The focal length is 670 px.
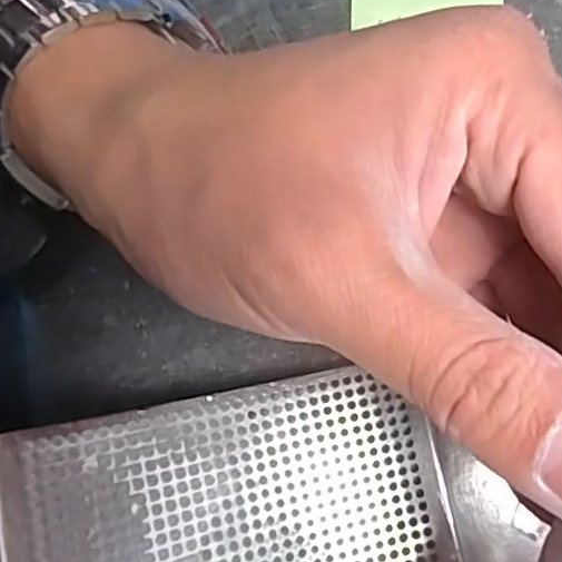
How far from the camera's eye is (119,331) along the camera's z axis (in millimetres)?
220

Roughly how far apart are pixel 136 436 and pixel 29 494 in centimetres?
2.6

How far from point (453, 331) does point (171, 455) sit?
10.2cm

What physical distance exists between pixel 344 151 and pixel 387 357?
0.112ft

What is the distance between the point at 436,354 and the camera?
0.10 m

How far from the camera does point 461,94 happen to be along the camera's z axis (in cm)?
10.5

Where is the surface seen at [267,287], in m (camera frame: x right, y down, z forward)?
(-0.001, 0.001, 0.108)

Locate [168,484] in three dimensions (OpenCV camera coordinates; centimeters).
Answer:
(-2.6, 5.0, 17.8)

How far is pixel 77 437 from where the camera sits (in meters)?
0.17

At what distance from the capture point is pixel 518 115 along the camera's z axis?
102 mm

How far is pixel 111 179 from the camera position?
12.9cm

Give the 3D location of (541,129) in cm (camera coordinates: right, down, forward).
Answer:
(4.1, -2.4, 10.0)

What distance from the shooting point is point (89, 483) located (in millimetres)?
169

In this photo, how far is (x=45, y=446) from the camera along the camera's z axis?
165mm

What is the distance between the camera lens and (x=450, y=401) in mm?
100
